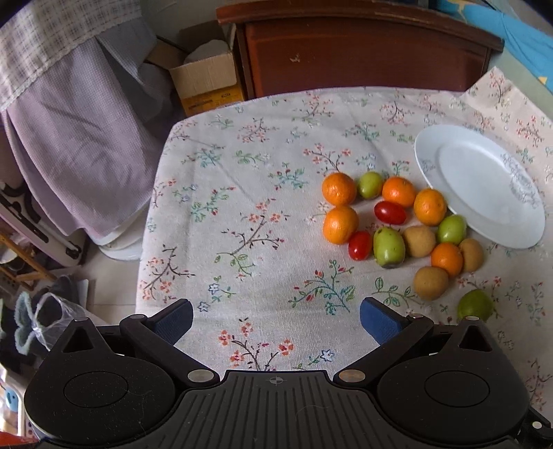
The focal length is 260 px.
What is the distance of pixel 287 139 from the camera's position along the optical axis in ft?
0.990

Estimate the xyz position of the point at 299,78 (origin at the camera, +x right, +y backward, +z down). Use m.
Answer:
(0.032, -0.325, -0.235)

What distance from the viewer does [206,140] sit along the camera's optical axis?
317 mm

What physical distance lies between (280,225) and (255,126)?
170 mm

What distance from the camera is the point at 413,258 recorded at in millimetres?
197

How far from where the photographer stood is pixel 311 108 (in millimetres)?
332

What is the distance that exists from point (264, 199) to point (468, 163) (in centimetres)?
26.4

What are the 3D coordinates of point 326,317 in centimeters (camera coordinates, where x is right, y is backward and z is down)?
(3.6, -18.2, 5.8)

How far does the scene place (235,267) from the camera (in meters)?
0.212

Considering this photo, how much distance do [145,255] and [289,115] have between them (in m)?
0.256

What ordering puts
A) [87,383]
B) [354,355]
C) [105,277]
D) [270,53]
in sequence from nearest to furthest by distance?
[87,383], [354,355], [270,53], [105,277]

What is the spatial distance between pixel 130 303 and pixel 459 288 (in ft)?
2.126

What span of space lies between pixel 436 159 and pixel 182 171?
0.990 feet

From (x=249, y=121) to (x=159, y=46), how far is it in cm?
38.4

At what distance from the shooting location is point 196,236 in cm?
23.2

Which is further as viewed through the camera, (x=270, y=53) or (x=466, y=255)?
(x=270, y=53)

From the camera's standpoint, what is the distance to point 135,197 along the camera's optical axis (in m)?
0.482

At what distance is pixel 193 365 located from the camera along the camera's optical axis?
0.214 ft

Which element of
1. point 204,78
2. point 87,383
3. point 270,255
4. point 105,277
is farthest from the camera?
point 105,277

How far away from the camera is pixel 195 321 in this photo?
0.185m

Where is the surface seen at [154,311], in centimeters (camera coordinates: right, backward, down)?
(-10.1, -19.0, 6.0)

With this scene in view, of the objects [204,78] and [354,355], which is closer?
[354,355]

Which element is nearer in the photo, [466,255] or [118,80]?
[466,255]
